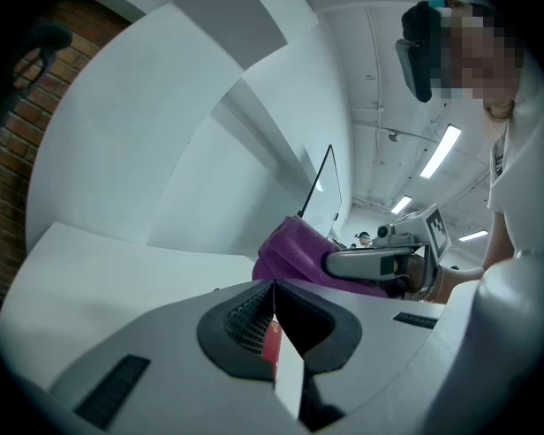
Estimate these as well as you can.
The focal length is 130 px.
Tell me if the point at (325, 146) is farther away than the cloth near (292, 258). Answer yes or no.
Yes.
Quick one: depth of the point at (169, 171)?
Approximately 32.4 centimeters.
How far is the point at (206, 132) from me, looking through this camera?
Roughly 50.0 centimeters from the viewpoint.
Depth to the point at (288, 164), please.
Close to 100.5 centimeters.
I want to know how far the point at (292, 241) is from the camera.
I'd estimate 13.0 centimeters.
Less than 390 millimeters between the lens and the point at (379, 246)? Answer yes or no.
Yes.
